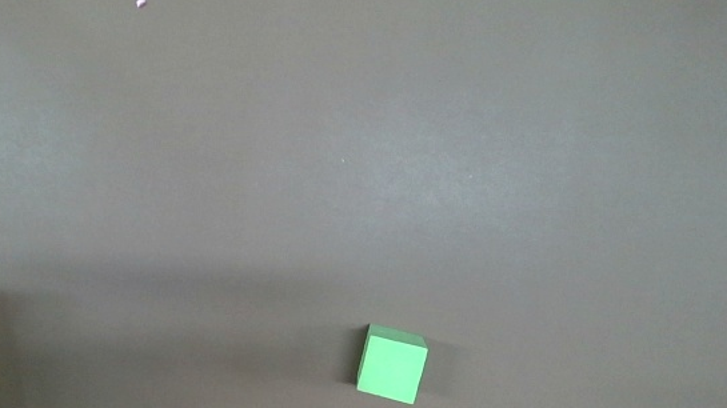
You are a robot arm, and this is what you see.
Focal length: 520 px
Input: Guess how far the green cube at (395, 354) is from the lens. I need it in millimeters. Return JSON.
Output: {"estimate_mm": 520}
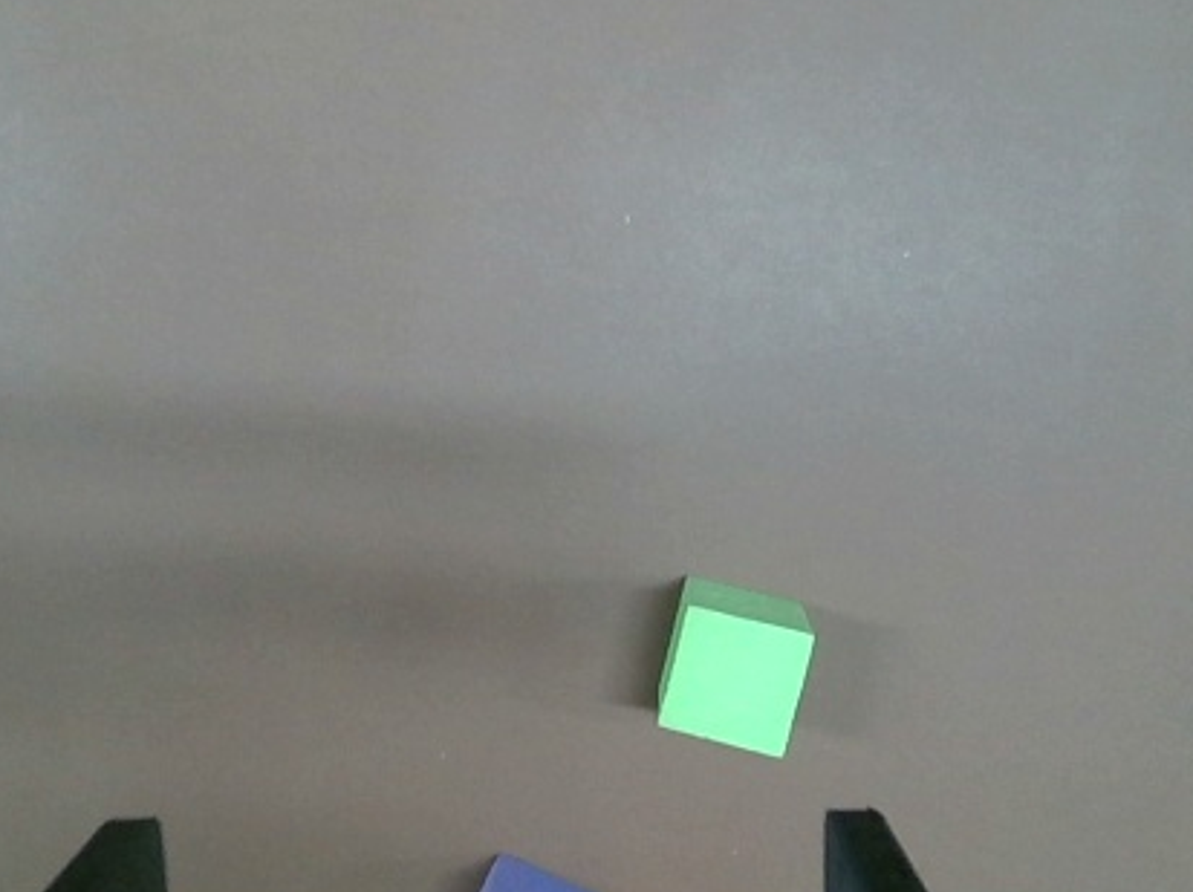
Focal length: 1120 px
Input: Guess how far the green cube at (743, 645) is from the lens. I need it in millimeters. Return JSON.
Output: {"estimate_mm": 510}
